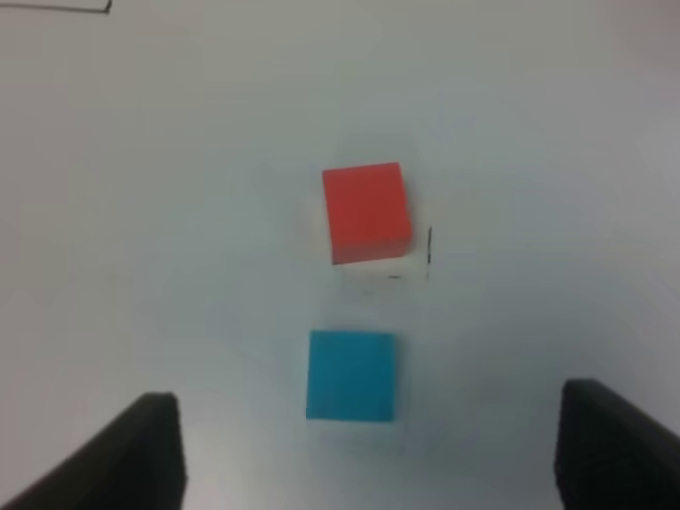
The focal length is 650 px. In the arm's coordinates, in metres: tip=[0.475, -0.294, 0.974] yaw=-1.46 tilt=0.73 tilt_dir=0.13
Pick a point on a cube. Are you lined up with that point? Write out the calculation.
Cube: at (369, 220)
Going straight down, the gripper lands at: (342, 456)
Gap right in the picture ≈ 0.014 m
Gap up in the picture ≈ 0.108 m
Picture right, in the arm's axes = (cos(yaw), sin(yaw)) = (cos(-1.46), sin(-1.46)) = (0.111, -0.994)
Picture up, in the arm's axes = (-sin(yaw), cos(yaw)) = (0.994, 0.111)
Move = gap right * picture right + gap up * picture up = 0.014 * (0.111, -0.994) + 0.108 * (0.994, 0.111) = (0.109, -0.002) m
Goal = tip + move = (0.475, -0.294) + (0.109, -0.002) = (0.584, -0.296) m
Length of the move = sqrt(0.109^2 + (-0.002)^2) = 0.109 m
Lined up (within 0.02 m)? 0.109 >= 0.02, so no
